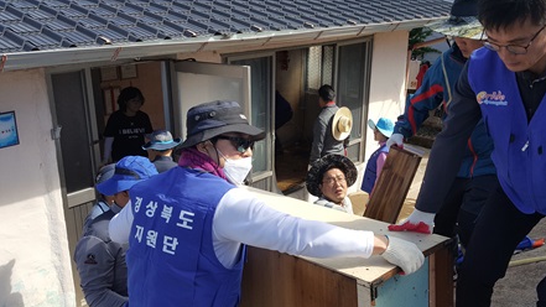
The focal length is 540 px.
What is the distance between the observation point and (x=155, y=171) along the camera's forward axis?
3580 millimetres

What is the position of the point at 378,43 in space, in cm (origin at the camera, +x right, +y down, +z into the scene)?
(154, -161, 792)

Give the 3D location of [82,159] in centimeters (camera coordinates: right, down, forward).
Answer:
(-169, 5, 499)

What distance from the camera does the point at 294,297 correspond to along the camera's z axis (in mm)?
2182

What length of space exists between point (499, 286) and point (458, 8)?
1.99m

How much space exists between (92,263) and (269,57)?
156 inches

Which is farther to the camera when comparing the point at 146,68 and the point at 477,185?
the point at 146,68

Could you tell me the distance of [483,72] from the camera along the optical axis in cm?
228

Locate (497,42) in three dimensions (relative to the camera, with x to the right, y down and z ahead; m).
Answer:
(0.82, -0.40, 1.94)

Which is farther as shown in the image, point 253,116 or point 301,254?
point 253,116

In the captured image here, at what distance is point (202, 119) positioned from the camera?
7.22 ft

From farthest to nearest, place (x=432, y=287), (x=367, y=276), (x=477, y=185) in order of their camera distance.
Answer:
(x=477, y=185), (x=432, y=287), (x=367, y=276)

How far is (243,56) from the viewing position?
613 cm

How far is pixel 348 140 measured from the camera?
8.09 meters

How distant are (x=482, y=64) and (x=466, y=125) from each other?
32 centimetres

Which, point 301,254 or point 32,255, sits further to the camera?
point 32,255

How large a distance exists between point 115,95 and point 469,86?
235 inches

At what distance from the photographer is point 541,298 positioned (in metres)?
2.19

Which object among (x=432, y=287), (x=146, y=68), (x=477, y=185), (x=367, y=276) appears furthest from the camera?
(x=146, y=68)

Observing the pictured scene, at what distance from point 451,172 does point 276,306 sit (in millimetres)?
1031

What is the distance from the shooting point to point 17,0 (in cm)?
452

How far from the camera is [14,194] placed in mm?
4329

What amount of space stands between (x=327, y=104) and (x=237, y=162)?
4.88 m
